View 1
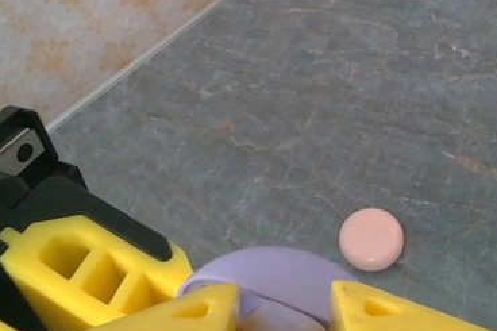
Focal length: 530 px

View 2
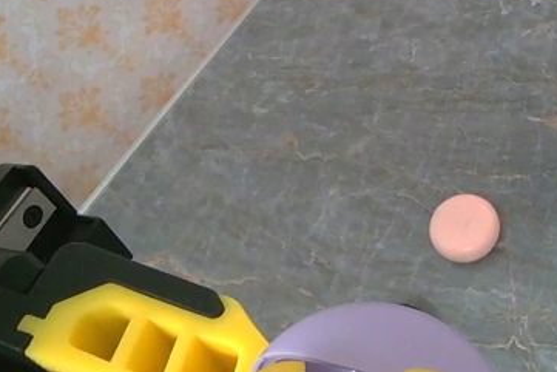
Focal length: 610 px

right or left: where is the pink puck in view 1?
Right.
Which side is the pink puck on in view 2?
Right.
